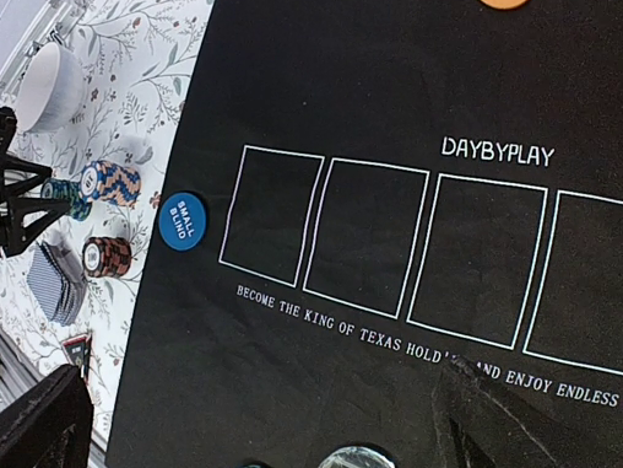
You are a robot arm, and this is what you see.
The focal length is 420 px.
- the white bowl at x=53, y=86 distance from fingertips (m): 0.446
